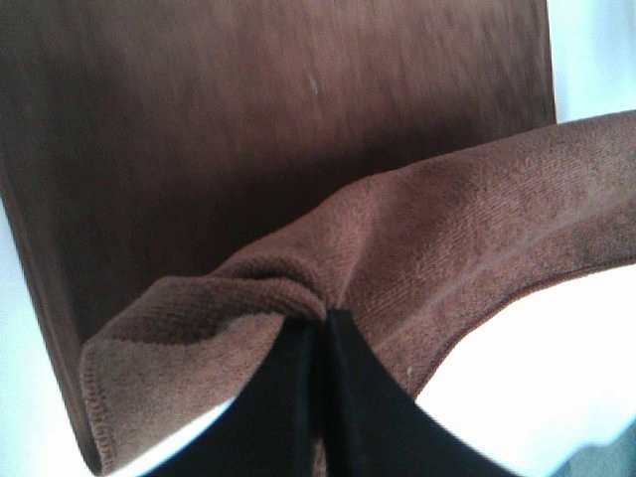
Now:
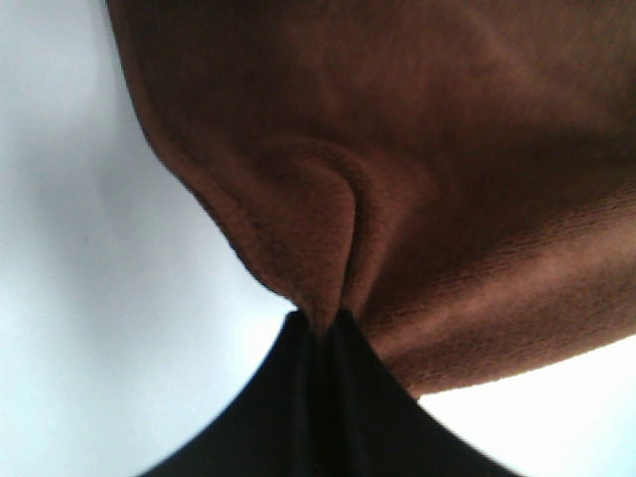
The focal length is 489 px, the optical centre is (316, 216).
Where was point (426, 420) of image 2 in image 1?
on the gripper
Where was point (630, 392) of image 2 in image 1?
[469, 417]
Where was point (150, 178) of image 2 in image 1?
out of view
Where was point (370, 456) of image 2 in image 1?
on the gripper
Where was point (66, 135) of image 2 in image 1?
out of view
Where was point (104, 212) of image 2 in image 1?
out of view
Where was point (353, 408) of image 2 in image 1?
on the gripper
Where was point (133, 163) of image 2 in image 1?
out of view
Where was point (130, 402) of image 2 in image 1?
out of view
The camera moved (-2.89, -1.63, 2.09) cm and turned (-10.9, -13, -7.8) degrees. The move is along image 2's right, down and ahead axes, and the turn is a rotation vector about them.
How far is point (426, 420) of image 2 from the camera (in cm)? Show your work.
In image 1: it moves with the camera, so can't triangulate
Depth by eye ~ 7.3 cm
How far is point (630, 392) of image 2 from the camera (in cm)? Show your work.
In image 1: (469, 417)
Lens distortion: small
Corrected for the turn = (469, 417) rotated by (10.9, 13, 7.8) degrees = (563, 355)
Parallax in x = 563 - 630 = -67 px
Pixels from centre = 563 - 316 = 247 px
Depth = (focal length * move right - pixels from centre * move ahead) / parallax = (489 * (-2.89) - 247 * 2.09) / (-67) = (-1413.21 - 516.23) / (-67) = -1929.44 / (-67) = 28.8 cm
